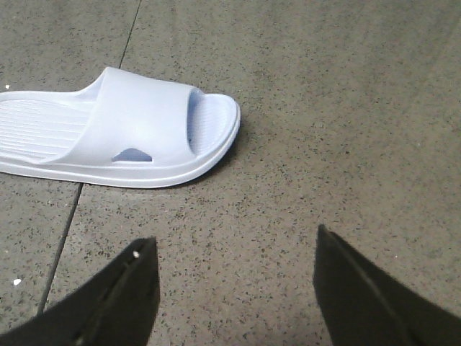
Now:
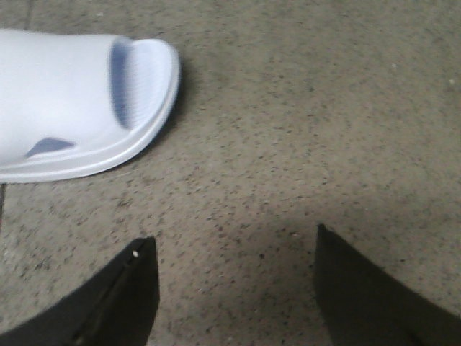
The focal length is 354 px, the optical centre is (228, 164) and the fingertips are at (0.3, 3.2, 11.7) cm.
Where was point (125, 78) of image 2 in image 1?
[195, 120]
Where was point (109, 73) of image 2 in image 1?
[186, 110]
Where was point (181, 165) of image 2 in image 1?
[232, 193]
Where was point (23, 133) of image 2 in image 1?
[115, 140]
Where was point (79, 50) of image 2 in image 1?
[166, 90]
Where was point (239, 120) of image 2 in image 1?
[284, 166]
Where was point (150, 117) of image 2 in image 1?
[213, 148]
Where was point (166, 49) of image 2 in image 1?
[230, 102]
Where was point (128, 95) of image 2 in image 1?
[196, 132]
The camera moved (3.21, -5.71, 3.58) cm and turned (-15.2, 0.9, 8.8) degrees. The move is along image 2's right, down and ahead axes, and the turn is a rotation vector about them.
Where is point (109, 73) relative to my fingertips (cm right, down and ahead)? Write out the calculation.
Match in image 1: (186, 110)
Lens distortion: small
Without the rotation = (186, 110) rotated by (15.2, -0.9, -8.8) degrees = (161, 16)
Parallax in y = 16 - 73 = -57 px
Pixels from centre = 16 - 164 = -148 px
Depth = (focal length · move down - pixels from centre · move ahead) / parallax = (354 · (-5.71) - (-148) · 3.58) / (-57) = (-2021.34 - (-529.84)) / (-57) = -1491.5 / (-57) = 26.2 cm
Right of the camera = (x - centre x) · depth / focal length = (109 - 228) · 26.2 / 354 = -8.8 cm
Down from the camera = (y - centre y) · depth / focal length = (73 - 164) · 26.2 / 354 = -6.7 cm
From the fingertips = (right, down, depth) - fingertips = (-8.8, -6.7, 26.2) - (0.3, 3.2, 11.7) = (-9.1, -9.9, 14.5) cm
Would the fingertips close on that exact spot? no
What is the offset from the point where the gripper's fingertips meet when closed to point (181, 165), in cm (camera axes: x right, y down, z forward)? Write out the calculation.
Match in image 1: (232, 193)
Lens distortion: small
Without the rotation = (232, 193) rotated by (15.2, -0.9, -8.8) degrees = (224, 98)
Parallax in y = 98 - 165 = -67 px
Pixels from centre = 98 - 164 = -66 px
Depth = (focal length · move down - pixels from centre · move ahead) / parallax = (354 · (-5.71) - (-66) · 3.58) / (-67) = (-2021.34 - (-236.28)) / (-67) = -1785.06 / (-67) = 26.6 cm
Right of the camera = (x - centre x) · depth / focal length = (181 - 228) · 26.6 / 354 = -3.5 cm
Down from the camera = (y - centre y) · depth / focal length = (165 - 164) · 26.6 / 354 = 0.1 cm
From the fingertips = (right, down, depth) - fingertips = (-3.5, 0.1, 26.6) - (0.3, 3.2, 11.7) = (-3.8, -3.1, 14.9) cm
Would the fingertips close on that exact spot? no
